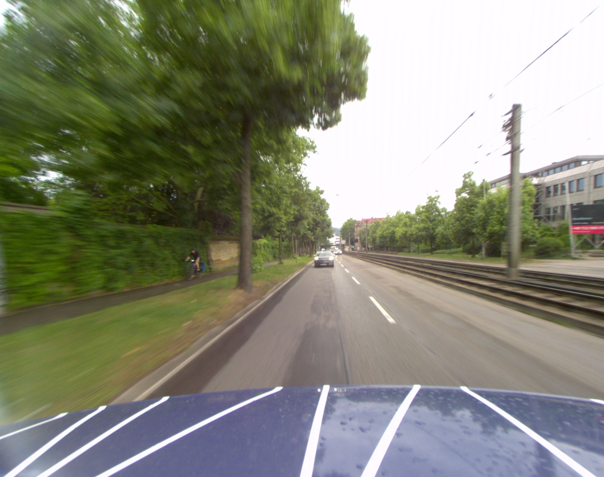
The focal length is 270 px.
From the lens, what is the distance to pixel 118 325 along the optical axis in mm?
5454

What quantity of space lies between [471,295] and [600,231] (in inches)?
1215

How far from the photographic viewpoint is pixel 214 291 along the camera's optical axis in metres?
9.45

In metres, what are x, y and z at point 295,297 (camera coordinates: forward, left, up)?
(9.37, 0.17, -2.07)

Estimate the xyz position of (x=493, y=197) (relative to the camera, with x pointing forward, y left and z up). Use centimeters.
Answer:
(3012, -2292, 495)

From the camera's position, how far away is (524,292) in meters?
8.44

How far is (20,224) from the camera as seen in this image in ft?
24.5

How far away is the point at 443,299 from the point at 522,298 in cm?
259

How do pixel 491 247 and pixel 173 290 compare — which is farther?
pixel 491 247

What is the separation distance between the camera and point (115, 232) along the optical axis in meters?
10.4

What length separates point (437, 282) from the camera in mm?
10581

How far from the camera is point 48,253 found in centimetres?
803

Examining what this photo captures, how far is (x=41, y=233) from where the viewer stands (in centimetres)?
796

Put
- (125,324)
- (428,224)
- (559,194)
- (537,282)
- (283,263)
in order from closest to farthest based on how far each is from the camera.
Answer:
(125,324)
(537,282)
(283,263)
(559,194)
(428,224)

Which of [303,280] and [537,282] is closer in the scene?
[537,282]

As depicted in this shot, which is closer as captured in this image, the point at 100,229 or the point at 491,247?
the point at 100,229

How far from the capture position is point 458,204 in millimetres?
33978

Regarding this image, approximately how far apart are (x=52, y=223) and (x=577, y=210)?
40.4 m

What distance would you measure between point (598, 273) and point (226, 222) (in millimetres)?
28361

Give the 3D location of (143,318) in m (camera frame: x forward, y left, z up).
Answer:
(5.82, 3.24, -1.67)

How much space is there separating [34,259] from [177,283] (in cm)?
587

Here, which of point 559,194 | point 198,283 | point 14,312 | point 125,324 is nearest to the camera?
point 125,324

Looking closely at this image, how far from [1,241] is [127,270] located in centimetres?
377
